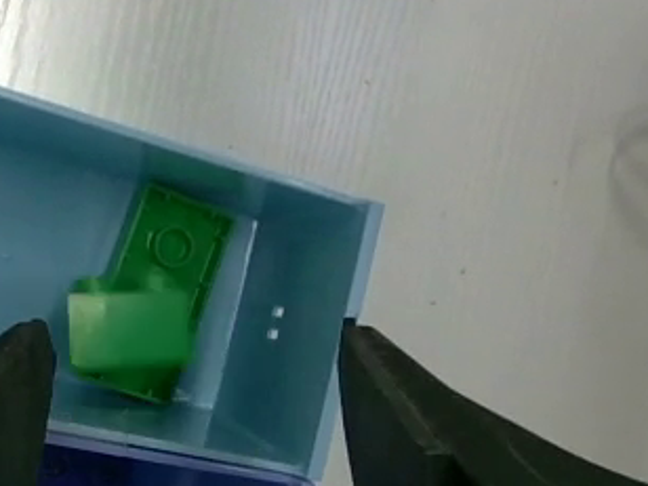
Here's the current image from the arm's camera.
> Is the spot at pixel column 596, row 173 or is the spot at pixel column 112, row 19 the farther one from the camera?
The spot at pixel column 596, row 173.
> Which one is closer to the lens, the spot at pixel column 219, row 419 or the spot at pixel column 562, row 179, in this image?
The spot at pixel column 219, row 419.
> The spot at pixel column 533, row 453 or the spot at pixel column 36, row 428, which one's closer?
The spot at pixel column 533, row 453.
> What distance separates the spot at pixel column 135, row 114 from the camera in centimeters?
About 26.4 centimeters.
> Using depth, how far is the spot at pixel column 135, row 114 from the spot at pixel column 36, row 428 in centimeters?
About 14.9 centimeters.
